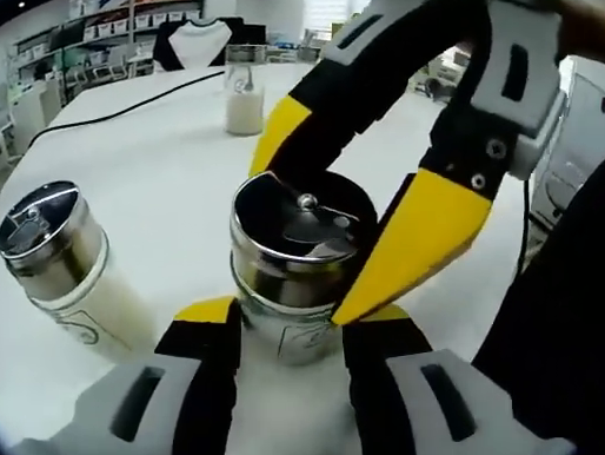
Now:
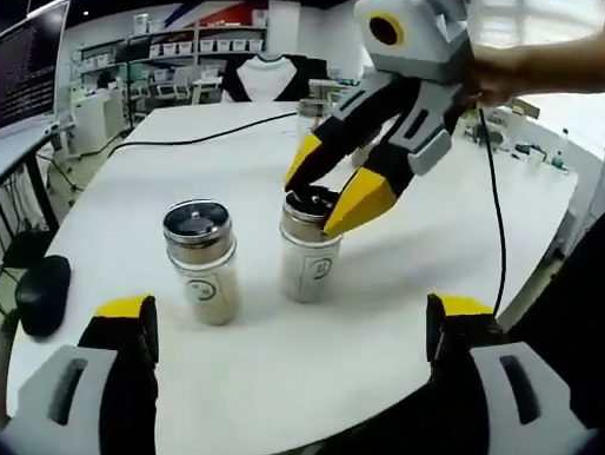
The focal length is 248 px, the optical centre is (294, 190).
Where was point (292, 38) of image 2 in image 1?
[231, 7]
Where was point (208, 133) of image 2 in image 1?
[130, 105]
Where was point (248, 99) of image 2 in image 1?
[181, 67]
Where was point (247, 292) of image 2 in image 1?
[163, 312]
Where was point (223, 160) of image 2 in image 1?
[142, 132]
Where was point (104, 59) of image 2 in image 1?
[40, 50]
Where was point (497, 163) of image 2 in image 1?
hidden
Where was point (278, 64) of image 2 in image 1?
[212, 28]
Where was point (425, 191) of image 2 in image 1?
[386, 146]
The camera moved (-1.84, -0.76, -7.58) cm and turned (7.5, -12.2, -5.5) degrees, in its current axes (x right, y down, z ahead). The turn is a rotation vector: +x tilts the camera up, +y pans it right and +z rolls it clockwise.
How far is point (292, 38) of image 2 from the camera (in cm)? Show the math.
Match in image 1: (231, 7)
Lens distortion: too large to triangulate
Estimated depth: about 443.5 cm
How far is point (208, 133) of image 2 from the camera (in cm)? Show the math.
Match in image 1: (130, 105)
Lens distortion: too large to triangulate
Estimated depth: about 61.2 cm
